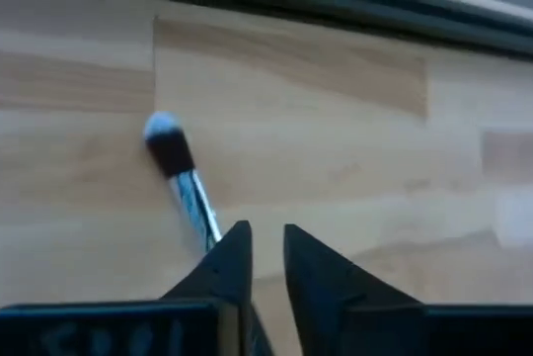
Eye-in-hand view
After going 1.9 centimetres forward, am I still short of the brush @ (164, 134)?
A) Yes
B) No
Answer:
A)
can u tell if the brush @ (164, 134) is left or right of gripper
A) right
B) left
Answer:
B)
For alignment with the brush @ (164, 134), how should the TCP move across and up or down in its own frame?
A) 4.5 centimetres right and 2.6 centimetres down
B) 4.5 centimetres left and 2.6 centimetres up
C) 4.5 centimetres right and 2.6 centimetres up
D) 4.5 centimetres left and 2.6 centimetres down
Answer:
B)
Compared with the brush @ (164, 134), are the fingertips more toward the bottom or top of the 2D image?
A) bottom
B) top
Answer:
A)
